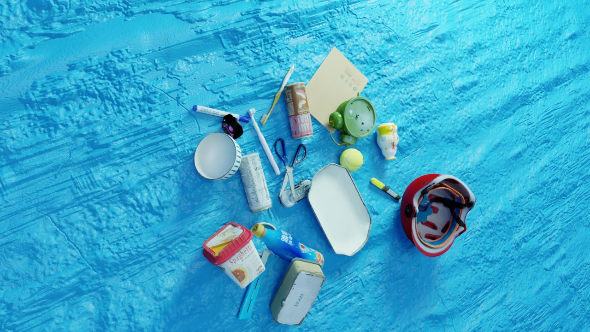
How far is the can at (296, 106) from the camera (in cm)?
113.0
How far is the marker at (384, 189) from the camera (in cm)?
127.0
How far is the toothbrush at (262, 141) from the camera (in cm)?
111.4
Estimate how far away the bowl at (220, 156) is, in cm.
102.9
